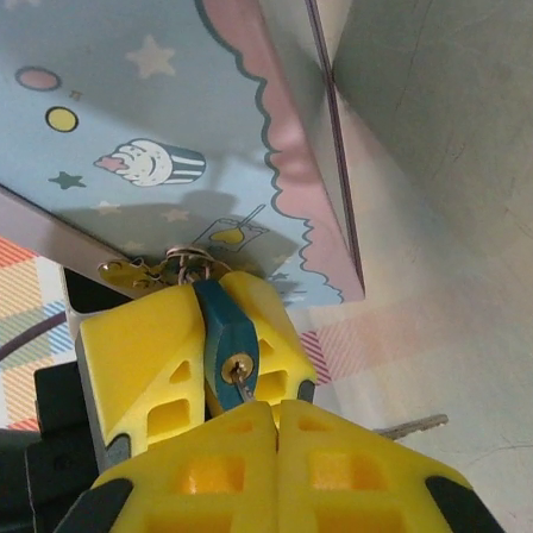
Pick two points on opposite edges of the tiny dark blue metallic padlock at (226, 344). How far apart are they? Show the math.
True size ~ 1.2 cm
Edge pixels: (205, 347), (257, 341)
Apparent size = sqrt((257 - 205)**2 + (347 - 341)**2) = 52 px
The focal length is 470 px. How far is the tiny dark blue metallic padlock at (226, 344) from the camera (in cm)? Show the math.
Depth = focal length * true size / apparent size = 470 * 1.2 / 52 = 10.8 cm
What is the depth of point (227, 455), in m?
0.072
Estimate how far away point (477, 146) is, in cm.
13.0
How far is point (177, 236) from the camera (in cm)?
11.7
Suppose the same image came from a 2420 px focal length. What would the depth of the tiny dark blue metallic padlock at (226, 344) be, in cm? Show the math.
Depth = focal length * true size / apparent size = 2420 * 1.2 / 52 = 55.8 cm
